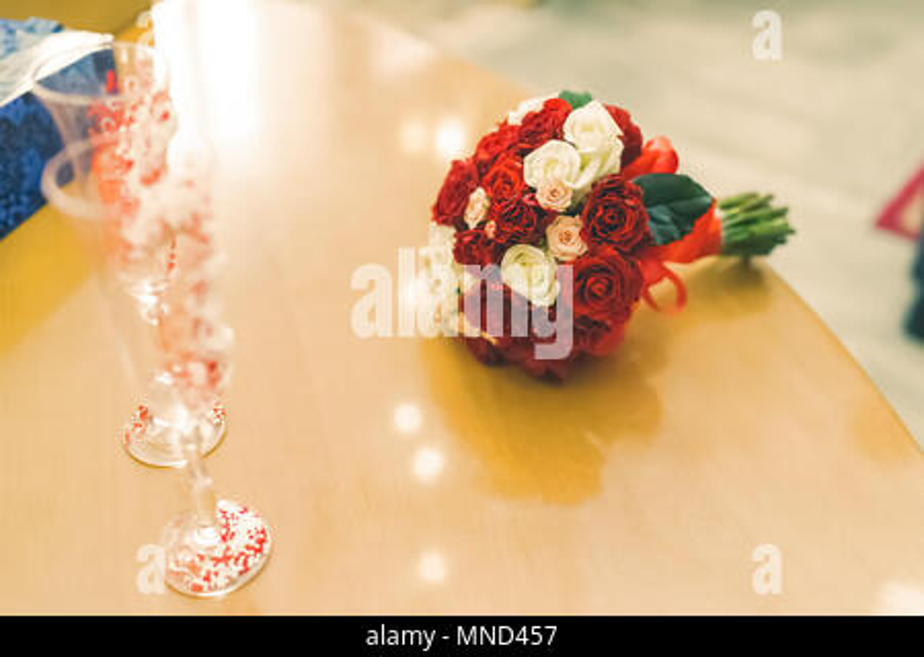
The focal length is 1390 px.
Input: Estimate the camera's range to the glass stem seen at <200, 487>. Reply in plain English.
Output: Around 0.762 metres.
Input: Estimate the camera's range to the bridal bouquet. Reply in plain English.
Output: Around 0.871 metres.
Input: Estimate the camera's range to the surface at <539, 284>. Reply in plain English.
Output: Around 0.871 metres.
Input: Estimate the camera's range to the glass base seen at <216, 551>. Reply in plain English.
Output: Around 0.795 metres.
